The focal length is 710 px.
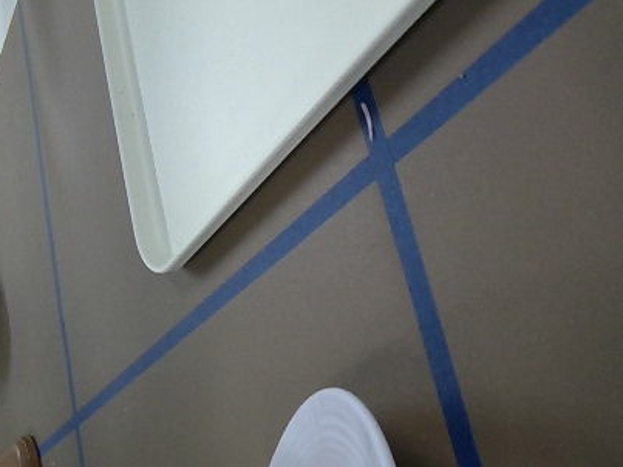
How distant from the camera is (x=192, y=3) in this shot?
1.239 ft

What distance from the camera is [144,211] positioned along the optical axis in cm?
41.1

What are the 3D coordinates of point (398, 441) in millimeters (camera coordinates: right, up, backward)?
(30, -72, -242)

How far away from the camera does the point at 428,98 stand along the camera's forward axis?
0.233 m

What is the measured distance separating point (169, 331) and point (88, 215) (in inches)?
6.18

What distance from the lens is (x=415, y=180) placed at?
23.8 cm

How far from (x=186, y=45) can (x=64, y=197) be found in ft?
0.792

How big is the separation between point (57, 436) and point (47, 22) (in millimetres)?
342

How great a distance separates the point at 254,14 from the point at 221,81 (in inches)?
1.52

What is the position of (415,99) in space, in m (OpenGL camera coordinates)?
(0.034, 0.044, -0.239)

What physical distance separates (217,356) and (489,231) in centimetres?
18.8

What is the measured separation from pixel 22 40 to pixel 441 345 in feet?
1.936

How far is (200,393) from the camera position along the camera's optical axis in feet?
1.226

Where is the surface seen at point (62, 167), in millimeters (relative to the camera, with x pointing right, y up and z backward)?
(-195, 51, -578)

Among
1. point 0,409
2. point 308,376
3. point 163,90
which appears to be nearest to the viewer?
point 308,376

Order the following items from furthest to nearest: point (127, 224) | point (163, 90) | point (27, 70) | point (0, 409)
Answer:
1. point (0, 409)
2. point (27, 70)
3. point (127, 224)
4. point (163, 90)

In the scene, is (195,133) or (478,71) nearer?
(478,71)

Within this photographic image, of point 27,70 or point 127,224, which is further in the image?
point 27,70

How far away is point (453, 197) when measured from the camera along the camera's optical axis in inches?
8.78

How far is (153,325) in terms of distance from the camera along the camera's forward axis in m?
0.426

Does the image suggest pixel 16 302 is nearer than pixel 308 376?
No

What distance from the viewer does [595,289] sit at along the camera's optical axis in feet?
0.591

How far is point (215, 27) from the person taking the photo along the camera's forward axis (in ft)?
1.167
